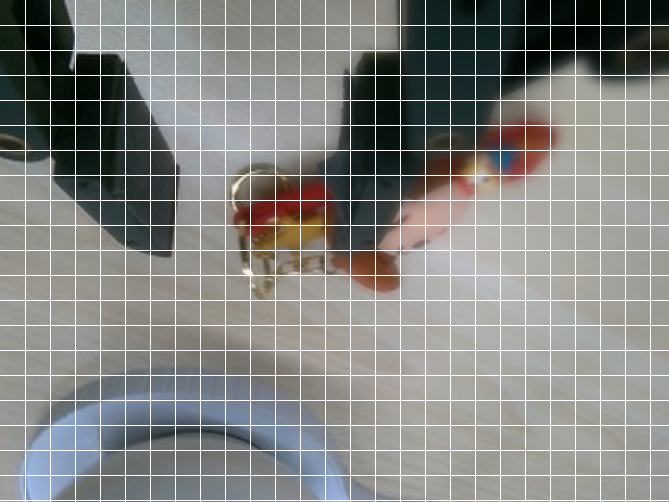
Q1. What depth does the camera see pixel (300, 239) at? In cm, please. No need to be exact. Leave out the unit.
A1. 16

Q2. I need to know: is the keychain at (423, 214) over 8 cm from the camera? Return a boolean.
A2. true

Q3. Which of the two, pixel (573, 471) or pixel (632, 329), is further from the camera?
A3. pixel (573, 471)

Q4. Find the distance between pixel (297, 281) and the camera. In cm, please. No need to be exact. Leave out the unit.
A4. 19

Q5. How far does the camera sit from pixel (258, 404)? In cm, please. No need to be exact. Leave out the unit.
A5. 21

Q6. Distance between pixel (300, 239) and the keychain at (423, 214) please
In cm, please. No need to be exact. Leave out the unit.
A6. 5

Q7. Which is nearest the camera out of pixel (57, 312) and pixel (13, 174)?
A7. pixel (13, 174)

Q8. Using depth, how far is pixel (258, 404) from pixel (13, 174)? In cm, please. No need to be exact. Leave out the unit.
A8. 14

